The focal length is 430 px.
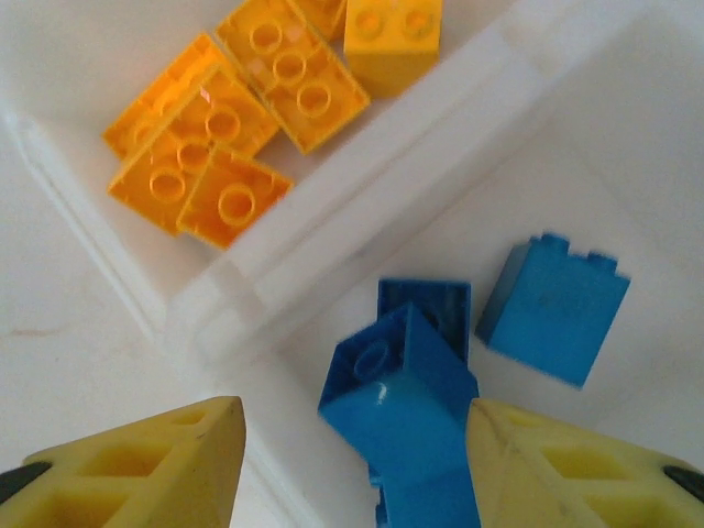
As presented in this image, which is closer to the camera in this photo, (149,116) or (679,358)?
(679,358)

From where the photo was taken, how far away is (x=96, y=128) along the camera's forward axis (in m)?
0.181

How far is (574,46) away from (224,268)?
0.315 feet

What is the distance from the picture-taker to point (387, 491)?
5.33 inches

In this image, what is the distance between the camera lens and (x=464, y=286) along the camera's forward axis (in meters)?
0.149

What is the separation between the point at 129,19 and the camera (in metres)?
0.154

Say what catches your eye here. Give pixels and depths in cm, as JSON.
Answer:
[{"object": "tilted blue brick", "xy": [403, 402], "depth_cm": 12.1}]

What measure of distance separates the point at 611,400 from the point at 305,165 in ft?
0.494

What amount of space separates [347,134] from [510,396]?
0.122m

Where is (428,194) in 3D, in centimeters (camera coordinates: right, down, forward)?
(1.9, -1.7, 10.3)

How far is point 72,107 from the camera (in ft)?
0.543

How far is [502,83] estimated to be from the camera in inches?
3.87

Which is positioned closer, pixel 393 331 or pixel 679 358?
pixel 393 331

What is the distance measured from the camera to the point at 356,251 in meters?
0.105

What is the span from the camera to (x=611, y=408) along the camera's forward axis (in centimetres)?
16.1

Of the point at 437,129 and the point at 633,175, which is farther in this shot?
the point at 633,175

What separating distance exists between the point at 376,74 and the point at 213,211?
0.076 meters

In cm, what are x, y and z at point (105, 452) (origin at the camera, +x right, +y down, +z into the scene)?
(-4.0, 3.0, 6.9)
